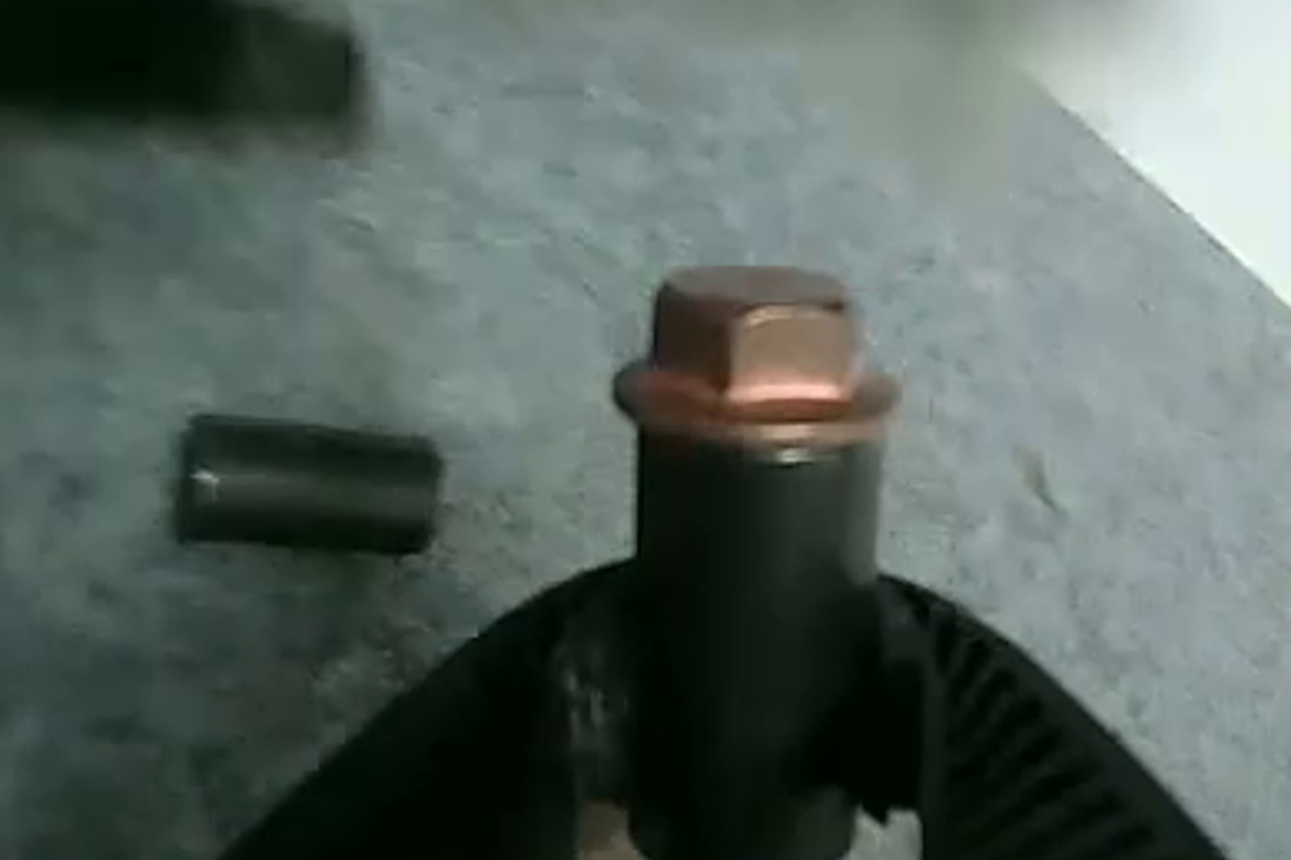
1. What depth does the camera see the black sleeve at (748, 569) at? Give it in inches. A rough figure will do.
The depth is 4 inches.
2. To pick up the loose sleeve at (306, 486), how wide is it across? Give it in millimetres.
Approximately 17 millimetres.
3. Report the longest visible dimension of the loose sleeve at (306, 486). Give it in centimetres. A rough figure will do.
Maybe 3 centimetres.
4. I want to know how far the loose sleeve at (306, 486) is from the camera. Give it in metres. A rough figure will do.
It's 0.20 metres away.
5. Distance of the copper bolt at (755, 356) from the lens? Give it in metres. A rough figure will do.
Estimated at 0.11 metres.
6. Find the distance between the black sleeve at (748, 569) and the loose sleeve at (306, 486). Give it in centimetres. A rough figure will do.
12 centimetres
